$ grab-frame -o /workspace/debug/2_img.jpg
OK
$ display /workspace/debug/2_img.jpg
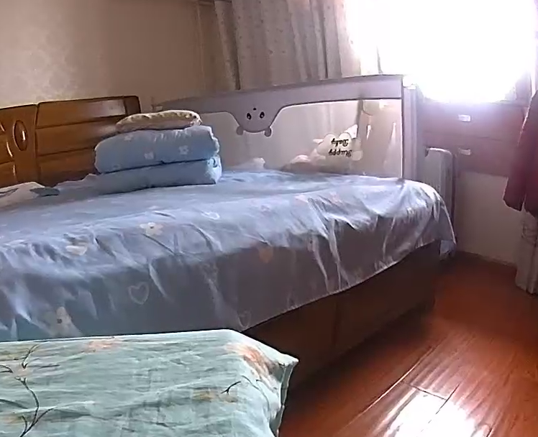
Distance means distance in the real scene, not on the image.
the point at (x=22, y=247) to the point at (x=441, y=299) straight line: 174 centimetres
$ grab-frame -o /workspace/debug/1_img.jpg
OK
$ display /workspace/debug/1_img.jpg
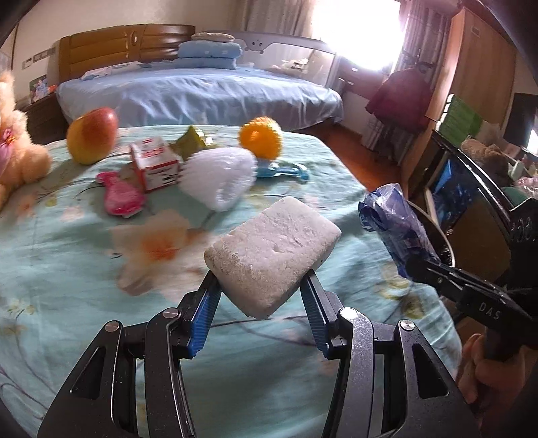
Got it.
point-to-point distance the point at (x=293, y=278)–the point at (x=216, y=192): 11 centimetres
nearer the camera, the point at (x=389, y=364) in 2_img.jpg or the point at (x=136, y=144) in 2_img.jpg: the point at (x=389, y=364) in 2_img.jpg
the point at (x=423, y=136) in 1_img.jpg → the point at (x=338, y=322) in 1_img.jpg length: 202 centimetres
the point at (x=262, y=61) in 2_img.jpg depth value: 313 centimetres
